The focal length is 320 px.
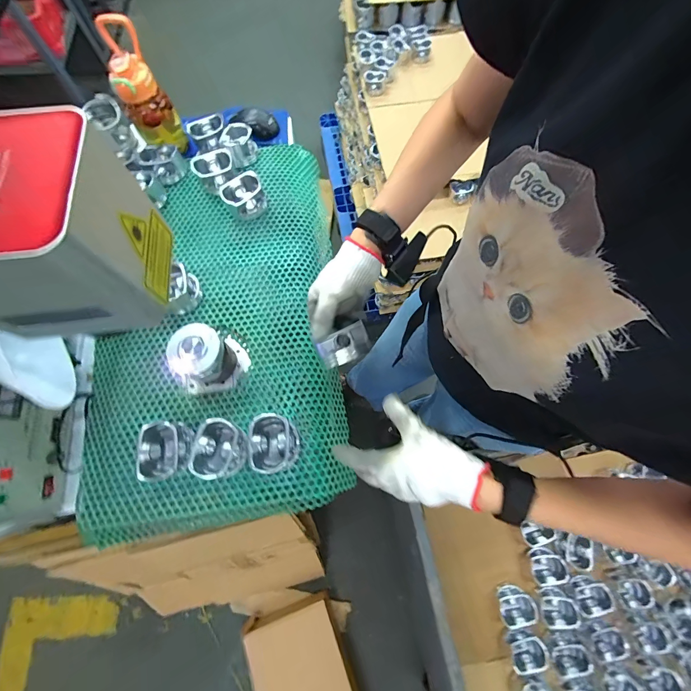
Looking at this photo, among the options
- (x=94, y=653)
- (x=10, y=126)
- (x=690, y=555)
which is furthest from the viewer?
(x=94, y=653)

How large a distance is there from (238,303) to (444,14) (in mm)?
1974

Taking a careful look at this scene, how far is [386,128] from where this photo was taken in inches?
48.21

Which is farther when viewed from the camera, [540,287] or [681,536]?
[681,536]

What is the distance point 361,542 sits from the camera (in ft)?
3.53

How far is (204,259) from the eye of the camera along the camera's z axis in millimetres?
582

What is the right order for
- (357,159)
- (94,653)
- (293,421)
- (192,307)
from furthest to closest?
(357,159), (94,653), (192,307), (293,421)

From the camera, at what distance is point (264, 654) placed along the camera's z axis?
0.88 metres

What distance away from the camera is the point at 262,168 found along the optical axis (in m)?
0.65

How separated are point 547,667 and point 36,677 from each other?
124.6 centimetres

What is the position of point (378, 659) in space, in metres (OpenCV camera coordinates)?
(0.094, 0.901, 0.916)

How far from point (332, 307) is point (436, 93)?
1363 millimetres

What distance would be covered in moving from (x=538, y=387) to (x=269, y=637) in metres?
1.11

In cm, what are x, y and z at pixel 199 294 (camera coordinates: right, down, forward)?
(-25.5, -8.9, 55.4)

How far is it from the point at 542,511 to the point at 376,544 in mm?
934

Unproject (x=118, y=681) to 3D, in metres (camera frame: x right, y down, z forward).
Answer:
(-0.625, 0.926, 0.880)

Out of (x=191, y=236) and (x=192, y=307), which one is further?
(x=191, y=236)

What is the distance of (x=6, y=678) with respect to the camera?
3.006 ft

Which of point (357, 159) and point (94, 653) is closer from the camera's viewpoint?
point (94, 653)

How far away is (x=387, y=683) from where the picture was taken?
884mm

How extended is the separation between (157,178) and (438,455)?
703mm

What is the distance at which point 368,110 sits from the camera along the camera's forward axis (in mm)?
1199

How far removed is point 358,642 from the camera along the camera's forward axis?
3.086 feet
